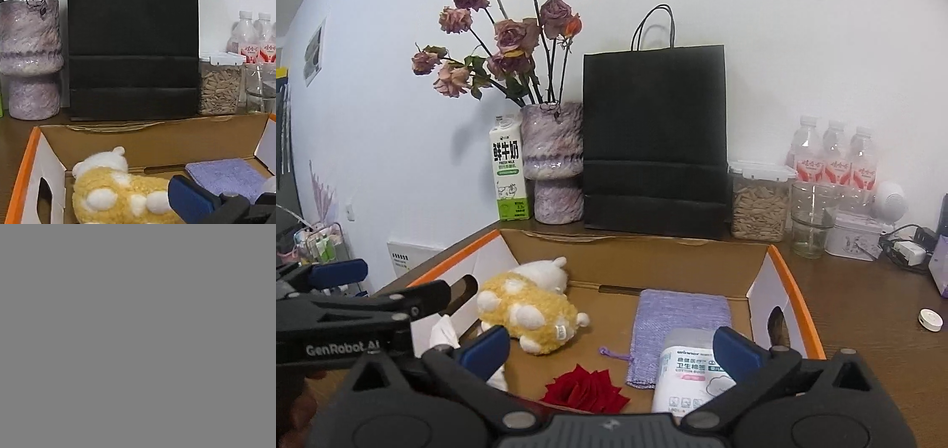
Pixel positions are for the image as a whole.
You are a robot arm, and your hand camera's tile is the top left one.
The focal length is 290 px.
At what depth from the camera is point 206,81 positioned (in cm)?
58.4

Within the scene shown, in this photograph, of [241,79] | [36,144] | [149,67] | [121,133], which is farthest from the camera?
[241,79]

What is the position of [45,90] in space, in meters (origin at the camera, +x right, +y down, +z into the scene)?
(-0.181, -0.042, 0.549)

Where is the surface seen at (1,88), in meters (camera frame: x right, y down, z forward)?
(-0.282, -0.048, 0.549)

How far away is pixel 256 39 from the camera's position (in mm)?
650

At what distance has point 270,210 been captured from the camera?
9.4 cm

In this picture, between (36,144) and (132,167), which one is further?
(132,167)

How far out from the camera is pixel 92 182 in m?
0.244

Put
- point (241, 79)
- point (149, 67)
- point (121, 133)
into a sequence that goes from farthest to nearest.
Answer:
point (241, 79)
point (149, 67)
point (121, 133)

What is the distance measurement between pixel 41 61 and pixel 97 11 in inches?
5.55

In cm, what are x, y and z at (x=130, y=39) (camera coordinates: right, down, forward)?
(-1.2, -13.7, 53.5)

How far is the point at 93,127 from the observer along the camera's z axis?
347mm

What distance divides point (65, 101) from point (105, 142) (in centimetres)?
29.3

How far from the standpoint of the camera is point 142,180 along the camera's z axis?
0.259m

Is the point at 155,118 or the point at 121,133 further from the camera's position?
the point at 155,118

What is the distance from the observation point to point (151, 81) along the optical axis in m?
0.561

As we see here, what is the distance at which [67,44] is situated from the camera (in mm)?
572

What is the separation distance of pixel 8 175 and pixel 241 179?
303 millimetres

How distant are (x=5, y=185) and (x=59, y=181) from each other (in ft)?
0.271

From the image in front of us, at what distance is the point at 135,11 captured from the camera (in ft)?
1.711

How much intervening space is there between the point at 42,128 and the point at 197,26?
0.359m

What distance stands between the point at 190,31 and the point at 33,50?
0.992 ft

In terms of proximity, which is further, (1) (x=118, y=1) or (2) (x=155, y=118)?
(2) (x=155, y=118)
